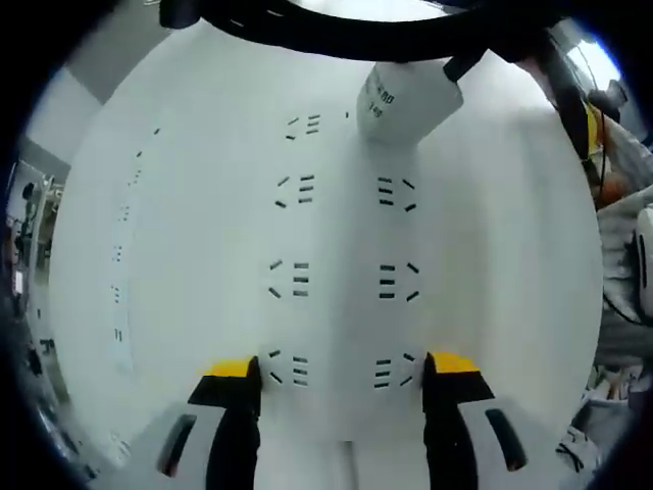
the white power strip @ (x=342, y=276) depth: 0.09m
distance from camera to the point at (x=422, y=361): 0.09m
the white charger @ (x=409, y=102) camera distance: 0.07m
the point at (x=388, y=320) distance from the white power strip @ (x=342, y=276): 0.03m
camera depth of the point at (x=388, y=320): 0.09m
